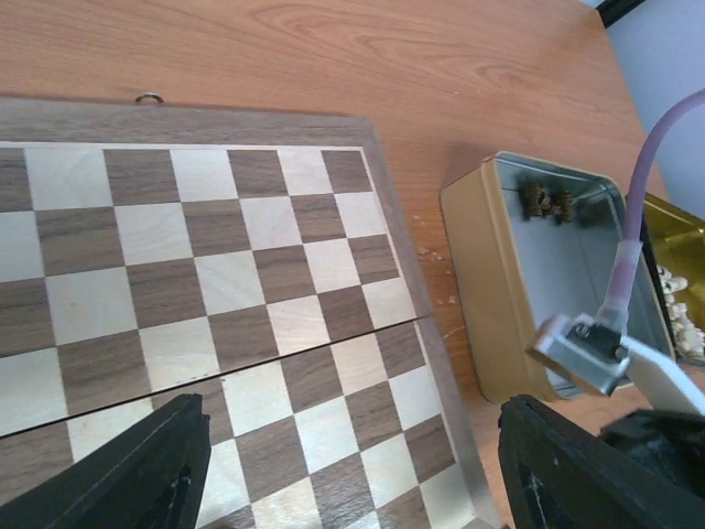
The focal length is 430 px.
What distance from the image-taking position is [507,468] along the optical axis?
0.09 m

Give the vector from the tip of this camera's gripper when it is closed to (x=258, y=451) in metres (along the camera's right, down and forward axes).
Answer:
(-0.044, 0.052, 0.105)

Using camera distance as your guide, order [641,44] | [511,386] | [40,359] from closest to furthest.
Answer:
1. [40,359]
2. [511,386]
3. [641,44]

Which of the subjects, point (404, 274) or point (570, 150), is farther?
point (570, 150)

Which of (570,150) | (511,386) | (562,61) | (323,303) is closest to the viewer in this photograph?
(323,303)

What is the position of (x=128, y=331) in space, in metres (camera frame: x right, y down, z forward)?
(-0.097, 0.029, 0.187)

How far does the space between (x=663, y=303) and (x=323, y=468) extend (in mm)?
352

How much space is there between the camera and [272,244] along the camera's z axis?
0.775 feet

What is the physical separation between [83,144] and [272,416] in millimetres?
157

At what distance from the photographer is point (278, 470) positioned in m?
0.20

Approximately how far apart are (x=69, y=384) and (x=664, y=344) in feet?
1.40

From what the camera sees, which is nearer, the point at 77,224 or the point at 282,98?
the point at 77,224

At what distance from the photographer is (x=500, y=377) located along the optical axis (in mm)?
295

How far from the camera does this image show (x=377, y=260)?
26.9cm

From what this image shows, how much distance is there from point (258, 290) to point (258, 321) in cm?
1.6

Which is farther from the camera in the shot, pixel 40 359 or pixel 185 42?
pixel 185 42

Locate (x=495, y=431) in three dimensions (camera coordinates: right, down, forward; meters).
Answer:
(0.106, 0.121, 0.312)

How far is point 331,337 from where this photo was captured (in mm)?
237

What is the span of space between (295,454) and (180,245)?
4.59 inches

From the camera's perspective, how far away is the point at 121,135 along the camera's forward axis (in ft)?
0.69

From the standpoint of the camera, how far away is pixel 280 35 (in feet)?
1.04

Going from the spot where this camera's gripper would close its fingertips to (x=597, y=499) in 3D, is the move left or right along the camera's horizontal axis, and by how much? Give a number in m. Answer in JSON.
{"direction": "right", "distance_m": 0.033}

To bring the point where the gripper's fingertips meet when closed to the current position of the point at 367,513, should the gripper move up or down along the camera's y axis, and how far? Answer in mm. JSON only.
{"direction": "down", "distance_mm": 92}

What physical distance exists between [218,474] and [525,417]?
0.507ft

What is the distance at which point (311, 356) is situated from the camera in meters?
0.23

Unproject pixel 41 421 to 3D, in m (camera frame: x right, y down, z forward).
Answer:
(-0.117, 0.059, 0.163)

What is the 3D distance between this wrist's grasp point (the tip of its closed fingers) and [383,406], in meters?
0.15
